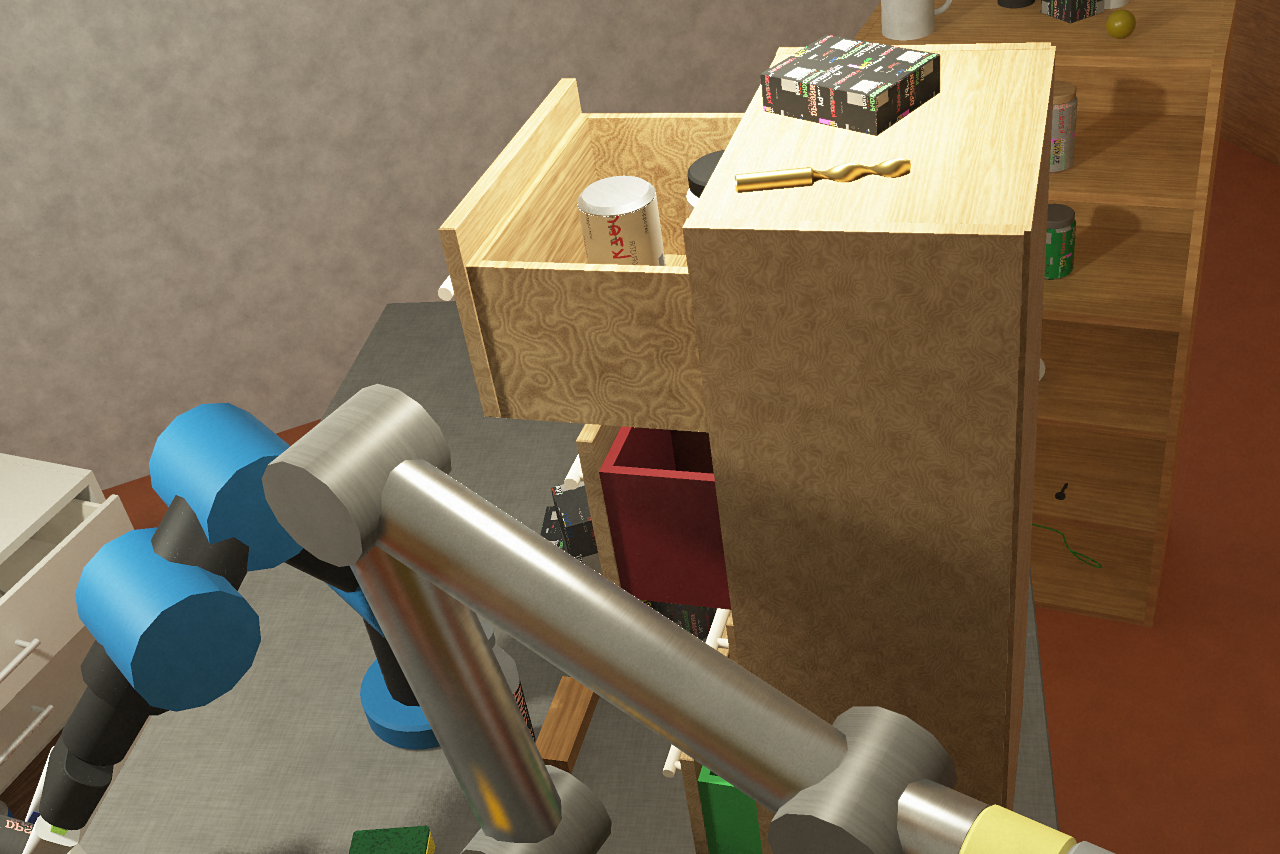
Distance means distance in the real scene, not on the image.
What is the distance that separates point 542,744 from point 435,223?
90.11 inches

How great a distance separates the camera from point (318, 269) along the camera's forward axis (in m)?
3.365

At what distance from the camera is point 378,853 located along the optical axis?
4.063ft

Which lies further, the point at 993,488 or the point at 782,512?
the point at 782,512

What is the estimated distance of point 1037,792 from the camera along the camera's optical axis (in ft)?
4.044

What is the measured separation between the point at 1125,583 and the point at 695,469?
75.21 inches

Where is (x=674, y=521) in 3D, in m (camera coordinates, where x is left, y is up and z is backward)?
(-0.024, -0.067, -0.955)

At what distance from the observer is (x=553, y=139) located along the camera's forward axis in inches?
39.36

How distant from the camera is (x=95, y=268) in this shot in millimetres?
3153

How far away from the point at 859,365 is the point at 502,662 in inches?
23.13

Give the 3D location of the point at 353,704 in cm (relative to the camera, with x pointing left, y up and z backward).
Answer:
(30.5, -29.6, -143.7)

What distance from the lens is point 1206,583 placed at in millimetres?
2681

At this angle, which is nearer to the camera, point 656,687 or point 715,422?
point 656,687

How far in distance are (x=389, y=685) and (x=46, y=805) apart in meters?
0.358

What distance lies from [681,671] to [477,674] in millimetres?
192

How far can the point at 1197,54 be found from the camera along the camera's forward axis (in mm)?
1964

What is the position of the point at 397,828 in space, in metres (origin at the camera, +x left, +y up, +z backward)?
(0.226, -0.375, -1.258)

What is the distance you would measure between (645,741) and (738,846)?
199 millimetres

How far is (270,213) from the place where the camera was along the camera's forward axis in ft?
10.645

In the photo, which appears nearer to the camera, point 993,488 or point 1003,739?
point 993,488

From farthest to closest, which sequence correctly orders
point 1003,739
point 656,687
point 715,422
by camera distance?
point 1003,739 > point 715,422 > point 656,687

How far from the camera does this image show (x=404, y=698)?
1.370m

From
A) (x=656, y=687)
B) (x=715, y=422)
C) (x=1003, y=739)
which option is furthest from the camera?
(x=1003, y=739)
